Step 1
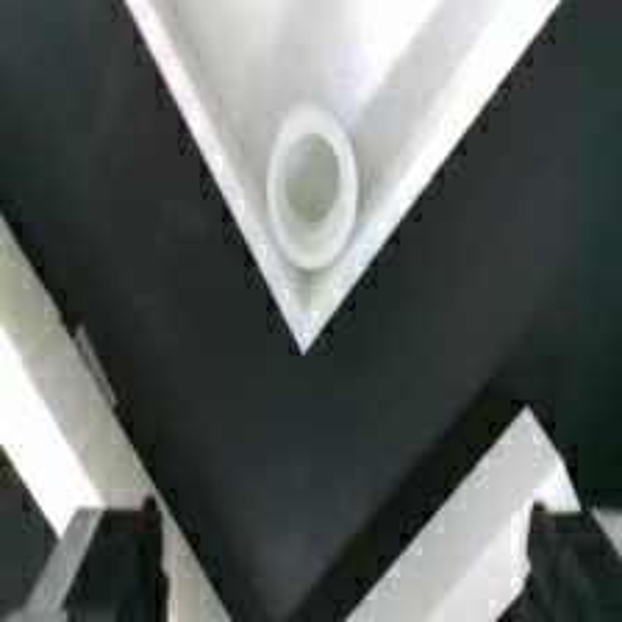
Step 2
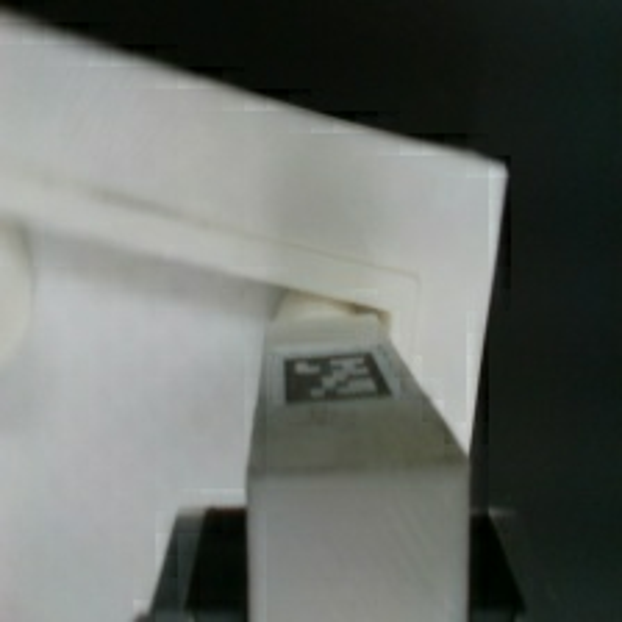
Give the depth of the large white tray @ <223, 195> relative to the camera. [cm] 12 cm
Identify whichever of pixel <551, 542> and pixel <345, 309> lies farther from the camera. pixel <551, 542>
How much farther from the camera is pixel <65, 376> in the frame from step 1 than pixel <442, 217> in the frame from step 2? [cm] 6 cm
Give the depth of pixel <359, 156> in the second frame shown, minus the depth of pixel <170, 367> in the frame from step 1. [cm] -8 cm
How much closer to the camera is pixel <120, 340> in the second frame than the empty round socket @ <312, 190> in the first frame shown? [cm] 3 cm
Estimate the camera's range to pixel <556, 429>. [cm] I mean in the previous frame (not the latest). 21 cm
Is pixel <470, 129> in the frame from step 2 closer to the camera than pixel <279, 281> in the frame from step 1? yes
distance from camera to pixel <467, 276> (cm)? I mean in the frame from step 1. 20 cm
